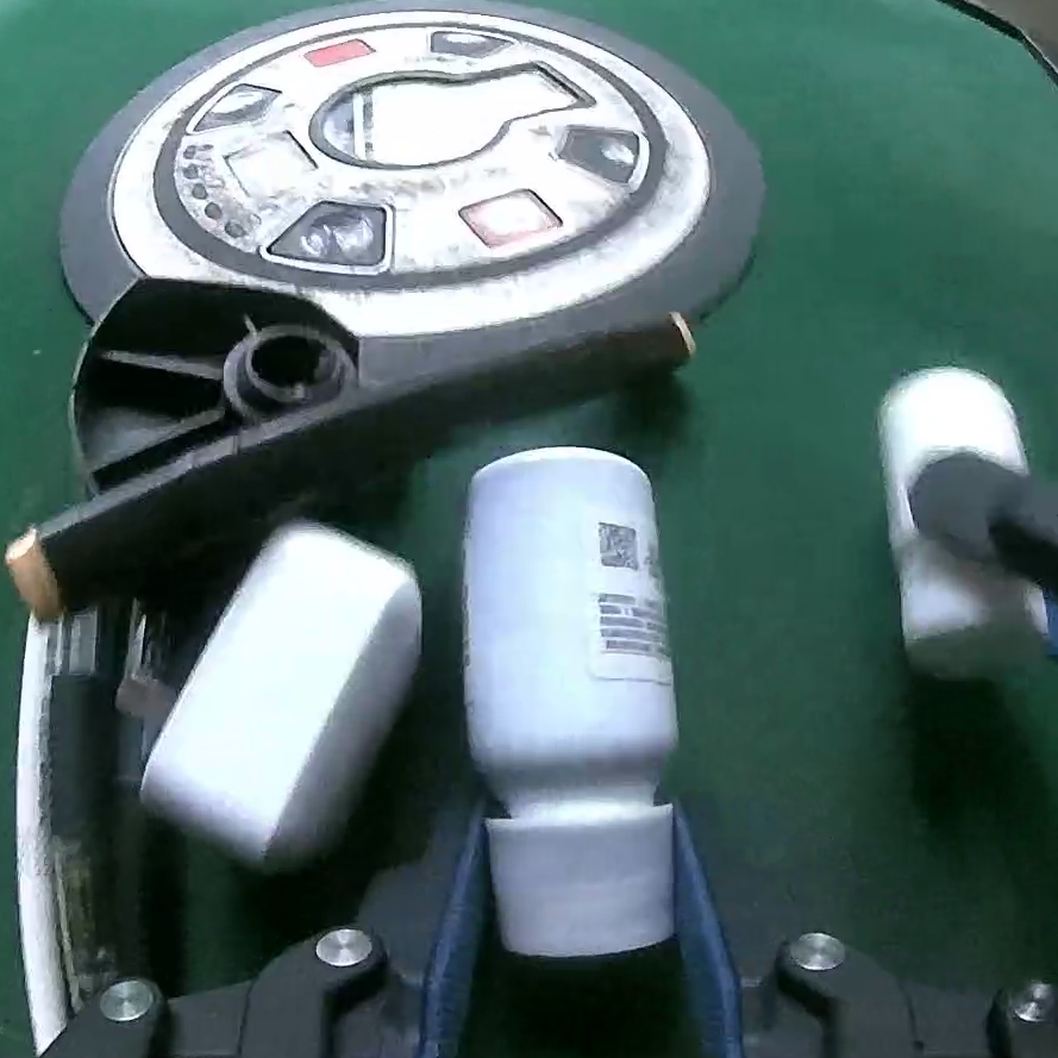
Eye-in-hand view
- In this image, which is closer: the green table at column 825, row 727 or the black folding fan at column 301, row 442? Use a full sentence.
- From the camera's viewpoint, the closer of the green table at column 825, row 727 and the black folding fan at column 301, row 442 is the black folding fan.
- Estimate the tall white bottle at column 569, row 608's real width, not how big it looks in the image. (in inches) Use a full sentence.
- The real-world width of the tall white bottle at column 569, row 608 is close to 1.2 inches.
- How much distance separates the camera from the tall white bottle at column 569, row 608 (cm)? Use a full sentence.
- In this image, the depth of the tall white bottle at column 569, row 608 is roughly 10.6 centimetres.
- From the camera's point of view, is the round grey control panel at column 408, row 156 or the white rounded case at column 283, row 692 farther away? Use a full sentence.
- Of the white rounded case at column 283, row 692 and the round grey control panel at column 408, row 156, the one with the larger depth is the round grey control panel.
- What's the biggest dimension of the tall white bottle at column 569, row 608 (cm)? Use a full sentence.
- At its longest, the tall white bottle at column 569, row 608 measures roughly 7.8 centimetres.
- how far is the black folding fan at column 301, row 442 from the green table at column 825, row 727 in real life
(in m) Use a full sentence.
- The green table at column 825, row 727 and the black folding fan at column 301, row 442 sit about 0.115 metres from each other.
